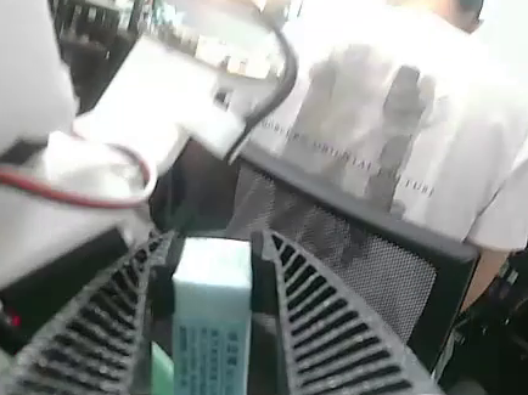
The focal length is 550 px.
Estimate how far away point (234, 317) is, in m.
0.119
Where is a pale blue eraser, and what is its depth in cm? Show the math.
Pixel: (212, 277)
Endpoints: (173, 354), (248, 354)
Apparent size = 248 - 173 = 75 px
Actual size ~ 1.7 cm
Distance from the camera = focal length * actual size / apparent size = 550 * 1.7 / 75 = 12.5 cm
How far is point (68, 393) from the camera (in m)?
0.084
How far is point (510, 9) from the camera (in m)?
1.894
